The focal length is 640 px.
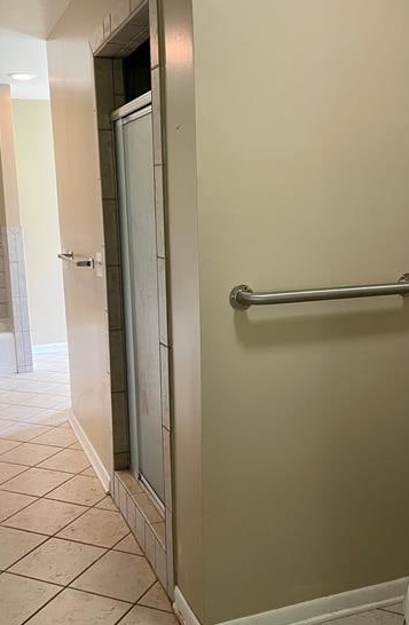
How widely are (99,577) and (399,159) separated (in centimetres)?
179

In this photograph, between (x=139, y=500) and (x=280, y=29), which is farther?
(x=139, y=500)

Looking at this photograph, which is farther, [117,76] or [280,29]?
[117,76]

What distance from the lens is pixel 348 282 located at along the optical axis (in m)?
1.92

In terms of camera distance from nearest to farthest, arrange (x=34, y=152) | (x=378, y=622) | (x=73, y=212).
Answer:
(x=378, y=622) < (x=73, y=212) < (x=34, y=152)

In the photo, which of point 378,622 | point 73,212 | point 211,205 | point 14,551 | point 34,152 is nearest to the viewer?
point 211,205

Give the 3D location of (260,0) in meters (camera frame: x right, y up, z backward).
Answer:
(0.15, 0.83, -1.71)

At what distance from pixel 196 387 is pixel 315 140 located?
30.7 inches

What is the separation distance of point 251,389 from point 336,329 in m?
0.32

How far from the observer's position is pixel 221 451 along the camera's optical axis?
1.84 meters

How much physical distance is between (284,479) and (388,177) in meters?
0.96

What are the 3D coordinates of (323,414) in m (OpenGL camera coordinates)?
(0.37, -0.32, -1.95)

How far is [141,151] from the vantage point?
243 centimetres

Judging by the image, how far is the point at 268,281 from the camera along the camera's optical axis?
1824 millimetres

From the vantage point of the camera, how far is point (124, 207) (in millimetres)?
2719

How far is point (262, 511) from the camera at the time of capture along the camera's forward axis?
1.92m

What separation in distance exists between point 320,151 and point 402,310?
0.56 meters

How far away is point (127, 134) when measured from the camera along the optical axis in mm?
2580

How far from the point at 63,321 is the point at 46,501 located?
133 inches

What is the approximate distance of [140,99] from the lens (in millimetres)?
2311

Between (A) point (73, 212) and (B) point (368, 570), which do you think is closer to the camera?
(B) point (368, 570)

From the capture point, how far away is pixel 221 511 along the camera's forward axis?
1.87 metres

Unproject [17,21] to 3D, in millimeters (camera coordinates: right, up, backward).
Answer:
(-968, 1511, -3342)
